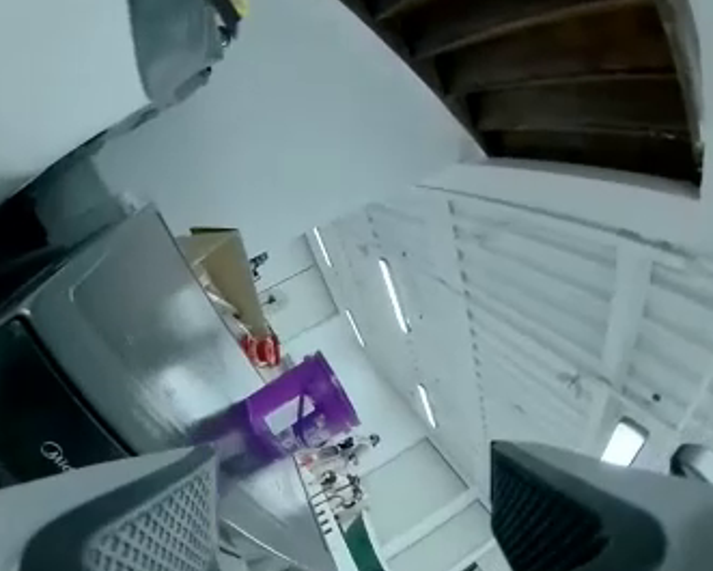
> which one closer to camera, the point at x=541, y=9 or the point at x=154, y=166?
point at x=541, y=9
> In this photo, does the point at x=485, y=548 lie less than 8 feet from the point the shot was taken from? True or false?
False.
> Is the camera closer to the point at x=287, y=72 than to the point at x=345, y=162? True or false?
True.
> Is it more than 10 feet from the camera to the point at x=634, y=447? True or false?
False.
> What distance separates the point at x=229, y=87 from the camera in feet? A rough figure will do. Number only.
4
